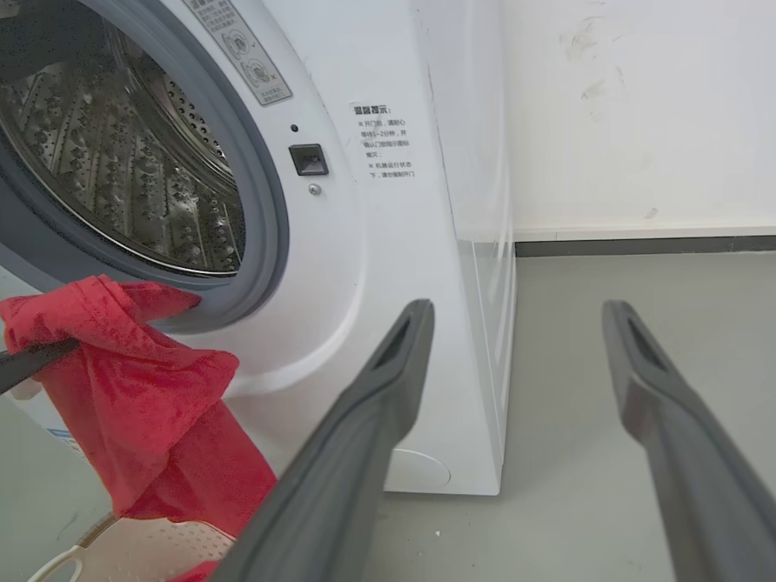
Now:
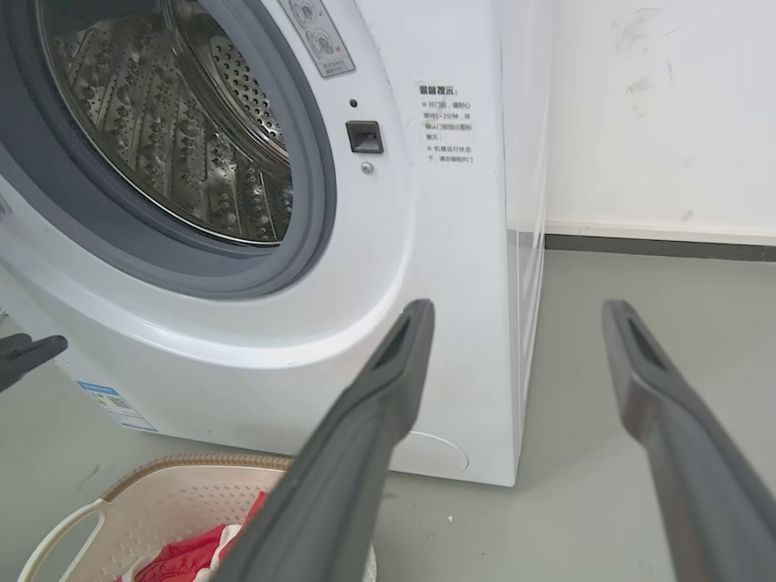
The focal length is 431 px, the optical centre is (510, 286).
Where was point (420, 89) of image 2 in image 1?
[355, 109]
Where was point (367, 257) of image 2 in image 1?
[325, 278]
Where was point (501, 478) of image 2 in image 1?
[485, 488]
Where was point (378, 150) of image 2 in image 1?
[324, 171]
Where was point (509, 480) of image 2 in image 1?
[494, 489]
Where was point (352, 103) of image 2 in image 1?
[293, 127]
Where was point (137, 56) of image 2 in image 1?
[89, 97]
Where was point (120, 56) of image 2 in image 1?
[72, 98]
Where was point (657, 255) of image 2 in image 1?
[627, 254]
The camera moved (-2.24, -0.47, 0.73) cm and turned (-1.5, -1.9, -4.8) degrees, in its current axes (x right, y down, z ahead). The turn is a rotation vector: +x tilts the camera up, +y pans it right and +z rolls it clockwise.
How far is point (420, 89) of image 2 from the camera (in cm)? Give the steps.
Same point in image 1: (355, 109)
Lens distortion: small
Corrected for the turn = (355, 109) rotated by (1.5, 1.9, 4.8) degrees = (385, 86)
Disparity in x = 385 - 420 = -35 px
Pixels from centre = 385 - 510 = -125 px
Depth = (focal length * move right - pixels from centre * move ahead) / disparity = (431 * (-2.24) - (-125) * 0.73) / (-35) = (-965.44 - (-91.25)) / (-35) = -874.19 / (-35) = 25.0 cm
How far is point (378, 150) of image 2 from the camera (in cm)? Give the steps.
Same point in image 1: (324, 171)
Lens distortion: small
Corrected for the turn = (324, 171) rotated by (1.5, 1.9, 4.8) degrees = (350, 146)
Disparity in x = 350 - 378 = -28 px
Pixels from centre = 350 - 510 = -160 px
Depth = (focal length * move right - pixels from centre * move ahead) / disparity = (431 * (-2.24) - (-160) * 0.73) / (-28) = (-965.44 - (-116.8)) / (-28) = -848.64 / (-28) = 30.3 cm
